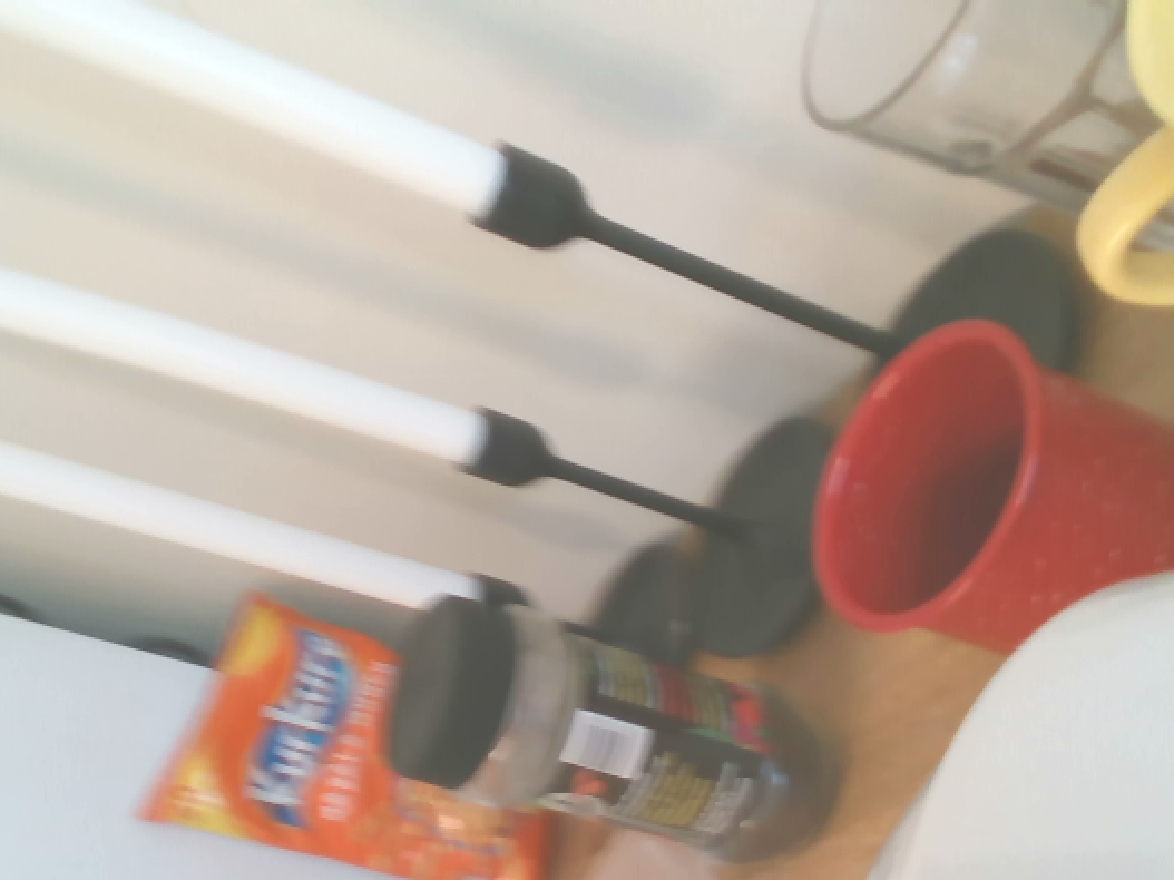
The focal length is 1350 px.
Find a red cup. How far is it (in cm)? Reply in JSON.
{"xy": [990, 491], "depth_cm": 40.9}
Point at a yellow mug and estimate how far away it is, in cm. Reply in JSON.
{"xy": [1148, 284], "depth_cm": 29.3}
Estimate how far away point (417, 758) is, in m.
0.43
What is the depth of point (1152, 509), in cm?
33.8
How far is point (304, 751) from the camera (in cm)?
69.1
